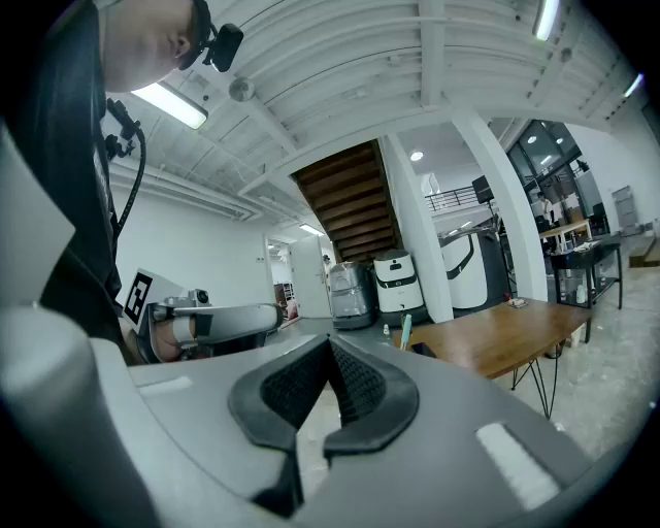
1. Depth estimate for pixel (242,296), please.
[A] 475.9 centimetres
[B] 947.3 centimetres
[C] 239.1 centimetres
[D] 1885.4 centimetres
C
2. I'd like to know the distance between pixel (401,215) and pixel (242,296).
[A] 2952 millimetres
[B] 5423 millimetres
A
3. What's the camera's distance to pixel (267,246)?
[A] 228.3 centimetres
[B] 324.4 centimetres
B
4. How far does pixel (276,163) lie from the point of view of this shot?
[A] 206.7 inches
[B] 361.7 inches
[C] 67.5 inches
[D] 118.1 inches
C
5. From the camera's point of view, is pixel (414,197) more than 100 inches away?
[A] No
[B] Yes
A
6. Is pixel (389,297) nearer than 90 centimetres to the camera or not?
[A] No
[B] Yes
A
